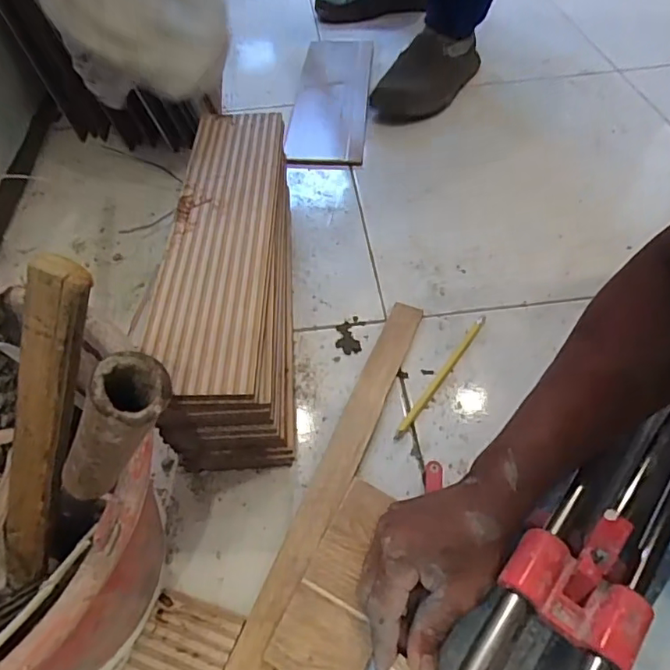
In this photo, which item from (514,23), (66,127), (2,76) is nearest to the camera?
(2,76)

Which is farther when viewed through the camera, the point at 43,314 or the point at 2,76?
the point at 2,76

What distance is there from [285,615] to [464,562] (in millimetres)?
145

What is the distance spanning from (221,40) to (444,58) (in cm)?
43.6

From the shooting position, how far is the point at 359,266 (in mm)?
677

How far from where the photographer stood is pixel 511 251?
0.68 meters

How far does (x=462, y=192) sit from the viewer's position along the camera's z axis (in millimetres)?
765

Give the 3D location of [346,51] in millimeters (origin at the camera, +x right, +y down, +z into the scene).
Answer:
(22, -555, 1038)

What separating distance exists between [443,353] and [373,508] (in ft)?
0.64

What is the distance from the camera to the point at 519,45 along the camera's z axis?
3.476 feet

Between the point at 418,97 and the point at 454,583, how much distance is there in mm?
751

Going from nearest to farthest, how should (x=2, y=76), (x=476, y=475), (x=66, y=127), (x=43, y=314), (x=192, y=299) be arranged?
(x=43, y=314)
(x=476, y=475)
(x=192, y=299)
(x=2, y=76)
(x=66, y=127)

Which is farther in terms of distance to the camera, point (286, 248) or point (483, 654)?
point (286, 248)

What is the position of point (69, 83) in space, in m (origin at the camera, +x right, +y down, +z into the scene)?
(-0.400, -0.379, 0.788)

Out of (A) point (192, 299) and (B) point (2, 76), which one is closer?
(A) point (192, 299)

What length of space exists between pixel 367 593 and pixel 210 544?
152 millimetres

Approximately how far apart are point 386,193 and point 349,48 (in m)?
0.46

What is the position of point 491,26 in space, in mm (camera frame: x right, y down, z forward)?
(301, -594, 1029)

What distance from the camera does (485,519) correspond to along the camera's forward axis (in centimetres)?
37.8

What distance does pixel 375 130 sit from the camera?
888 millimetres

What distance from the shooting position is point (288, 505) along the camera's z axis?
48.9 cm

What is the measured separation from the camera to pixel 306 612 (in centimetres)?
41.4

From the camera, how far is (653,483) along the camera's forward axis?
0.39 meters
